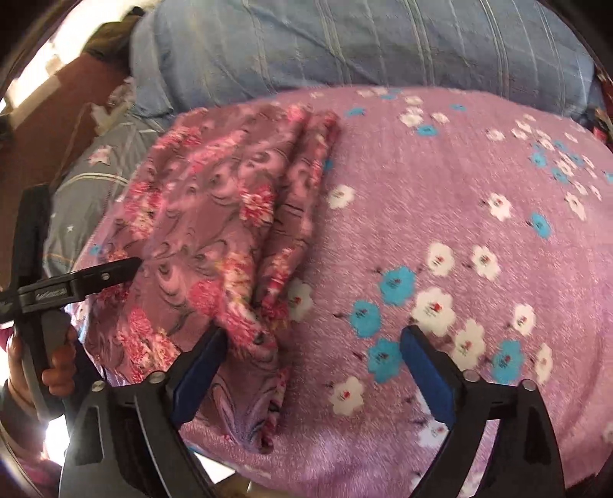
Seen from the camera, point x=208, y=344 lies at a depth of 85 millimetres.
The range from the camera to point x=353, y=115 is 223 millimetres.
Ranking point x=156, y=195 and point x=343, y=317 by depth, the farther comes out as point x=156, y=195.
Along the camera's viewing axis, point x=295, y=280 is 137 millimetres out.
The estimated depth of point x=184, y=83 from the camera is 370 millimetres.
